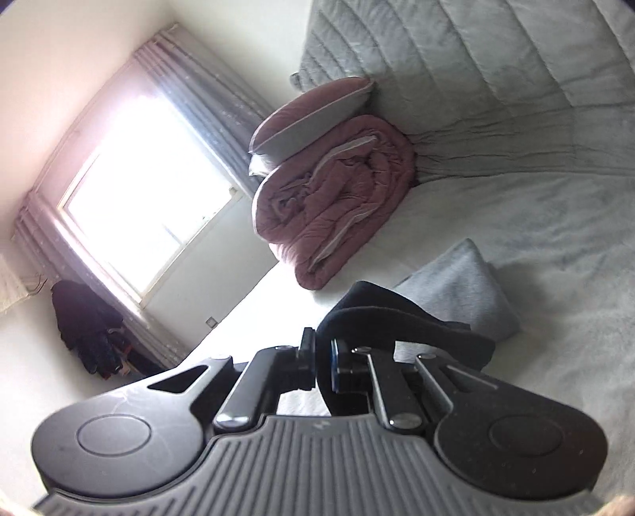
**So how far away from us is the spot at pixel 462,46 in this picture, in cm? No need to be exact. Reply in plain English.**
In this image, the depth of the spot at pixel 462,46 is roughly 38 cm.

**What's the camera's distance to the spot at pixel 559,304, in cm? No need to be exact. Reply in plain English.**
In camera coordinates, the spot at pixel 559,304 has a depth of 23 cm.

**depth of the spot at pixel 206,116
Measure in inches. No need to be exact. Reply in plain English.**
The spot at pixel 206,116 sits 79 in from the camera.

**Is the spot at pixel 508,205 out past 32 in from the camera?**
no

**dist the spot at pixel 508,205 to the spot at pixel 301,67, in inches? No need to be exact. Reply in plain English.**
The spot at pixel 508,205 and the spot at pixel 301,67 are 45 in apart.

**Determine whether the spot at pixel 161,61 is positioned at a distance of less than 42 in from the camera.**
no

